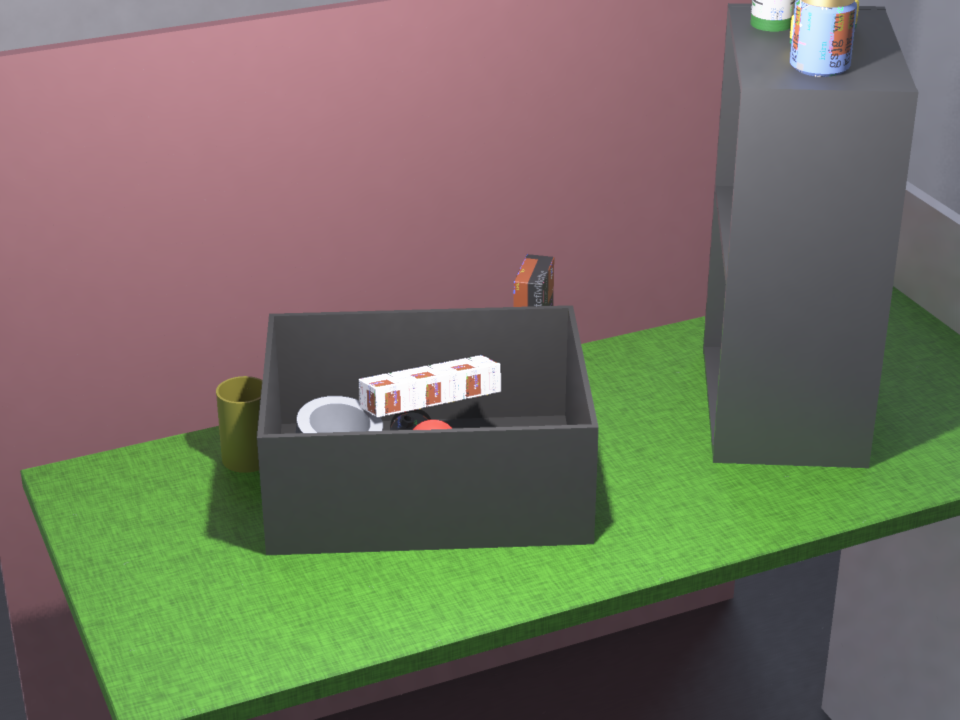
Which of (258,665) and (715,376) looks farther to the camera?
(715,376)

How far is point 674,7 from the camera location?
2.825m

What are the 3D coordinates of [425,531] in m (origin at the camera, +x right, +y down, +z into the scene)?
(-0.066, 0.208, 2.156)

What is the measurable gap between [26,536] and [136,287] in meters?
0.451

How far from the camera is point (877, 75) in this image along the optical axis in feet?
6.907

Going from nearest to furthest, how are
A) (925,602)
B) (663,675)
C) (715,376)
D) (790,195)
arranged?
(790,195), (715,376), (925,602), (663,675)

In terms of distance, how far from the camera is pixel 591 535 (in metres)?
2.173

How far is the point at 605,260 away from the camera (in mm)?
3005

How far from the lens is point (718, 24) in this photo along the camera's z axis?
2.874 m

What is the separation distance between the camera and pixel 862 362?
7.362 ft

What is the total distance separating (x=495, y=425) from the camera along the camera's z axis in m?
2.408

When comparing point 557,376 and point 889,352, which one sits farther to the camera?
point 889,352

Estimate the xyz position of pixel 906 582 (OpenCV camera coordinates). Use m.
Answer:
(0.695, 0.362, 2.899)

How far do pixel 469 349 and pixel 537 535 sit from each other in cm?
31.5

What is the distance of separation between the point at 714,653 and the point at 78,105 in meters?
1.623

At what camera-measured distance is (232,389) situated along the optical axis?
232.1 cm

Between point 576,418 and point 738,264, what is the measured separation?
288mm
